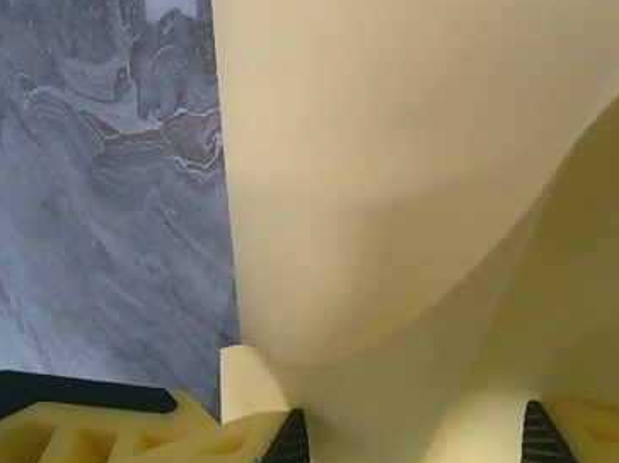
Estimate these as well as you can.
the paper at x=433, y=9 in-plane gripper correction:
Right: 0cm, then up: 5cm.
